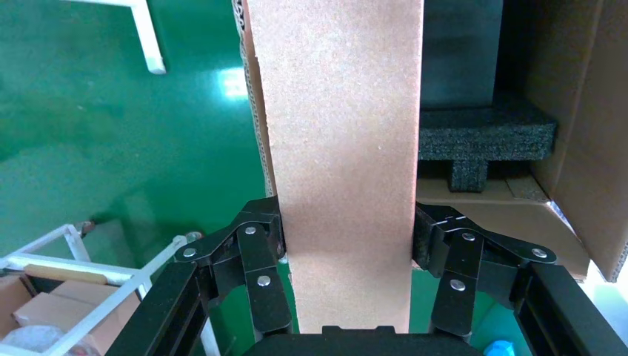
(1) Pick the nearer of the spot at (89,116) and the spot at (591,242).
Solution: The spot at (591,242)
(2) the spot at (525,78) further from lens than the spot at (146,225)
Answer yes or no.
Solution: No
(3) how far away is the spot at (58,325) from the camera in this shot
Solution: 43.8 inches
(4) camera to the spot at (149,54) distance pls
Solution: 58.0 inches
(5) Tell me the distance between the spot at (149,54) and the spot at (58,325).
Solution: 45.4 inches
(6) Give me the depth of the spot at (569,261).
Solution: 11.0 inches
